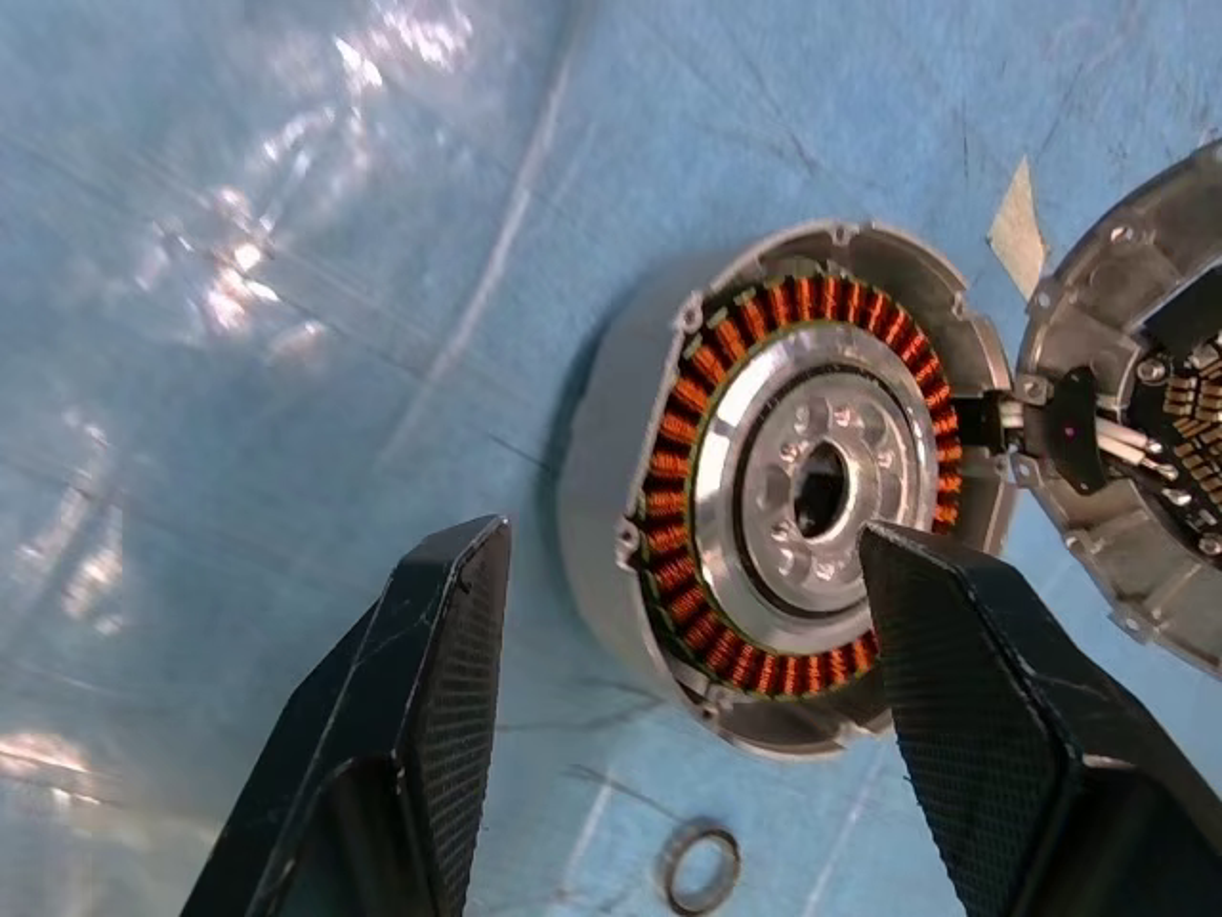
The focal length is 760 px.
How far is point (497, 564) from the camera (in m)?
0.102
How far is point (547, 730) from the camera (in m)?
0.146
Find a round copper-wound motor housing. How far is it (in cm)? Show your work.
Location: (766, 409)
Edges: (651, 685), (922, 245)
Apparent size = sqrt((922 - 651)**2 + (685 - 245)**2) = 517 px
Real size ~ 9.6 cm
Distance from the camera = focal length * real size / apparent size = 760 * 9.6 / 517 = 14.1 cm
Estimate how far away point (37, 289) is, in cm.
10.4
